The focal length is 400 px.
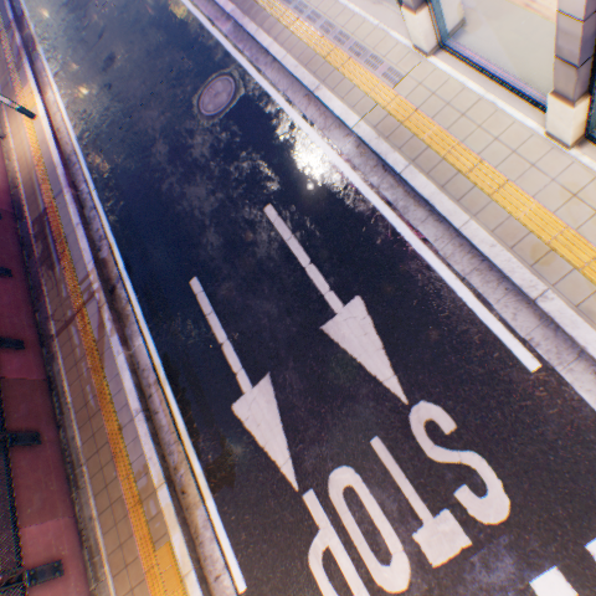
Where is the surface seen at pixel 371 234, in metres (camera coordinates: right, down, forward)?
(1.22, -1.05, 6.33)

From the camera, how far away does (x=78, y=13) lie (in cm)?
1473

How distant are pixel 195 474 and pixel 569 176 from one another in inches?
285

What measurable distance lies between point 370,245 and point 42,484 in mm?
7300

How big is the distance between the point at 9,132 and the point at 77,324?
954 centimetres

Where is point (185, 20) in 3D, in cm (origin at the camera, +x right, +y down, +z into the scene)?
(-307, -771, 1088)

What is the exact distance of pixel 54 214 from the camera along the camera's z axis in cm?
1128

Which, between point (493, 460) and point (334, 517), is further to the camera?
point (334, 517)

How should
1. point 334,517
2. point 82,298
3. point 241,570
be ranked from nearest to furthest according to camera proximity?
point 334,517 → point 241,570 → point 82,298

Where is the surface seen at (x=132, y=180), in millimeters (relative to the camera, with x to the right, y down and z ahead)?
(-4117, -2979, 10189)

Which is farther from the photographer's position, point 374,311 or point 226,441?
point 226,441

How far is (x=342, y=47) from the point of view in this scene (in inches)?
290

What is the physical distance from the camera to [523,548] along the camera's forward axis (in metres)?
4.42

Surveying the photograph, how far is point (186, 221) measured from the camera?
8.73 meters

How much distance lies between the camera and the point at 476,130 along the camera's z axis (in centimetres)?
559

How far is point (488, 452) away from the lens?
4795mm

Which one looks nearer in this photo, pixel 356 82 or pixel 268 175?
pixel 356 82

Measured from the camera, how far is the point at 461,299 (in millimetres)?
5365

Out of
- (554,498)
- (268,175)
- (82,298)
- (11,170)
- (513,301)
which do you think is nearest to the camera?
(554,498)

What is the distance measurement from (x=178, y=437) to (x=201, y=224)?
4178 mm

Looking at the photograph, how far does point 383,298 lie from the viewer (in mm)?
5974

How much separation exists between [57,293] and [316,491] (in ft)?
26.3

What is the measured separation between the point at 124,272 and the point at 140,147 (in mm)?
3448
